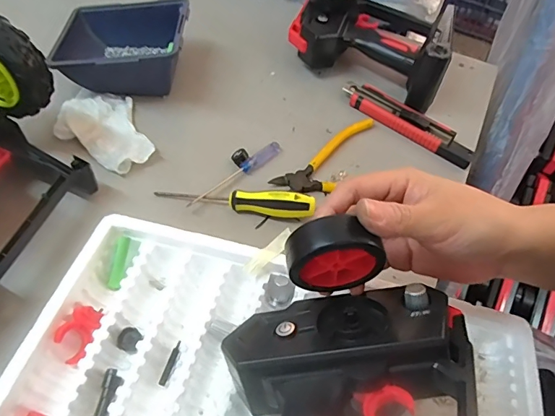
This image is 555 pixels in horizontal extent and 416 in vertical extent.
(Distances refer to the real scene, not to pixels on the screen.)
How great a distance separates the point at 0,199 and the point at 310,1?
41.2 centimetres

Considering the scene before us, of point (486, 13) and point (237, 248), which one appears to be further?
point (486, 13)

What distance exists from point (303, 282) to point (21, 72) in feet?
1.004

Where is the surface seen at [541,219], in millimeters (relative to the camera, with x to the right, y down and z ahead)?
(167, 8, 277)

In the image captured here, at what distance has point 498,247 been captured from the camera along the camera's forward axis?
26.1 cm

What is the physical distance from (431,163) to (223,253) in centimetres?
26.9

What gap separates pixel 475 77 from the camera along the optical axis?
57.9 cm

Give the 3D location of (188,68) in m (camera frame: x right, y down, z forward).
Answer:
(-0.111, -0.174, 0.546)

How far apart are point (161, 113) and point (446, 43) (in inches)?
12.91

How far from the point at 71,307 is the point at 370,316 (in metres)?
0.218

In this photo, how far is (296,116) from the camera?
1.655 ft

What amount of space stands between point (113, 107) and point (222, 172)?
0.487 feet

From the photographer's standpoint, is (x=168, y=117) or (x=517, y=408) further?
(x=168, y=117)

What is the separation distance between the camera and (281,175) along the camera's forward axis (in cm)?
44.3

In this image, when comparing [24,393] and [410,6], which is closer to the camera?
[24,393]

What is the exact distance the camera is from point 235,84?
0.538 meters

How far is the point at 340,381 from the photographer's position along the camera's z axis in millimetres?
246

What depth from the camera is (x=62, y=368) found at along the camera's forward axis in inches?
12.38

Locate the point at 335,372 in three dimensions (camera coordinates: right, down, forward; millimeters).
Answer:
(33, 93, 247)

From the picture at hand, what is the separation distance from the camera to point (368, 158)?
1.562 feet

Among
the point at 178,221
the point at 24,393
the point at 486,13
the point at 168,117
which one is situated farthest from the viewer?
the point at 486,13

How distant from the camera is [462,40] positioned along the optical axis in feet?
6.362

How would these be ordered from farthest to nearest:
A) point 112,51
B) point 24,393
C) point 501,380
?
1. point 112,51
2. point 501,380
3. point 24,393
